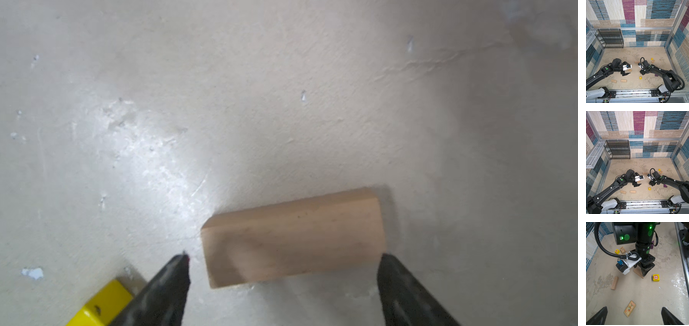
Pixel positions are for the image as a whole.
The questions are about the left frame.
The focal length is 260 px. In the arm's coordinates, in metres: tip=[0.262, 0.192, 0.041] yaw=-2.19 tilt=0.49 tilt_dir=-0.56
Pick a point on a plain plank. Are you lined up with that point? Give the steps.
Plain plank: at (292, 238)
Where the gripper would land: (282, 254)
Offset right in the picture ≈ 0.004 m
Offset up in the picture ≈ 0.007 m
Picture right, in the arm's axes = (cos(yaw), sin(yaw)) = (cos(-2.19), sin(-2.19)) = (-0.580, -0.814)
Picture up, in the arm's axes = (-sin(yaw), cos(yaw)) = (0.814, -0.580)
Move = offset right × picture right + offset up × picture up = 0.004 × (-0.580, -0.814) + 0.007 × (0.814, -0.580) = (0.003, -0.007) m
New position = tip + move = (0.262, 0.192) + (0.003, -0.007) = (0.265, 0.185) m
Length of the move = √(0.003² + (-0.007)²) = 0.008 m
Lined up (within 0.02 m)? 0.008 < 0.02, so yes
